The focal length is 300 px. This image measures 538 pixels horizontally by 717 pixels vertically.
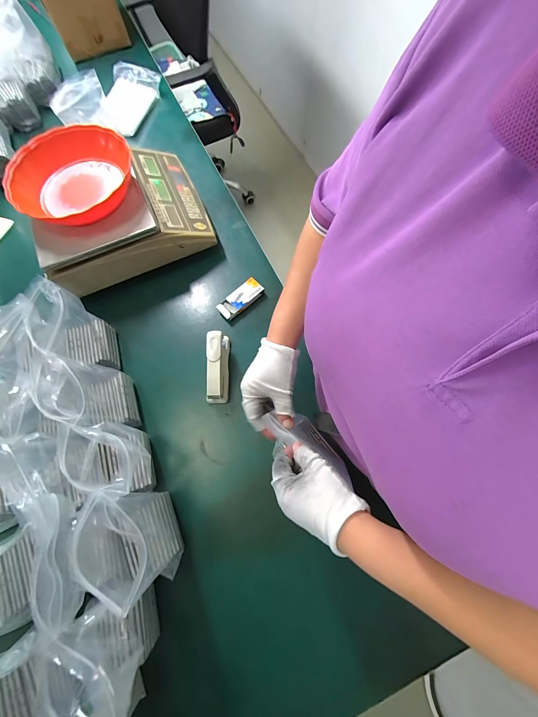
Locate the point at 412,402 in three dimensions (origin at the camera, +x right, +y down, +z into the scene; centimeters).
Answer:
(9.7, 3.0, 20.2)

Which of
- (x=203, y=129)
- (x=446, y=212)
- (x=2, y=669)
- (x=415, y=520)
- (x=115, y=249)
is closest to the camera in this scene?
(x=446, y=212)

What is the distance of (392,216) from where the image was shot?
0.658ft

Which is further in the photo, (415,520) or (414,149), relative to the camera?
(415,520)

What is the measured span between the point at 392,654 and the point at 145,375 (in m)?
0.551

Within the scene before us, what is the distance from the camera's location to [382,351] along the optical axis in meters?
0.213

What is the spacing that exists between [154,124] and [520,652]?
1082mm

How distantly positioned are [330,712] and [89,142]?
0.939 meters

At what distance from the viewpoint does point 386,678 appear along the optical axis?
384mm

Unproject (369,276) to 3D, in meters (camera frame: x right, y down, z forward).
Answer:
(0.071, -0.058, 0.212)

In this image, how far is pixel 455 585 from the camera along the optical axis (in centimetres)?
23.0

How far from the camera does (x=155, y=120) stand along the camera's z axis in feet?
2.545

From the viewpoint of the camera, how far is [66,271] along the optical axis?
0.520m

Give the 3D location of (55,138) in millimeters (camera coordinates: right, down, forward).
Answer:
(-380, -392, 534)

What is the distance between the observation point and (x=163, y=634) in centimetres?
39.9

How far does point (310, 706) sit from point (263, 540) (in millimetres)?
185

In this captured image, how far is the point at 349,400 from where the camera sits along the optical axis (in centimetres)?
24.8

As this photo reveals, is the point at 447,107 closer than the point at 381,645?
Yes

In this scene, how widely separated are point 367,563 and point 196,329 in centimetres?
45.2

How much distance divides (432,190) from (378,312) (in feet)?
0.256

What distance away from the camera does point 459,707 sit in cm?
91.0

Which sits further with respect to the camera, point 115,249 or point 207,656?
point 115,249

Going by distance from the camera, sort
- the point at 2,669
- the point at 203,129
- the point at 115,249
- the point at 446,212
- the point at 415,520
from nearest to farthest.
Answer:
the point at 446,212
the point at 415,520
the point at 2,669
the point at 115,249
the point at 203,129
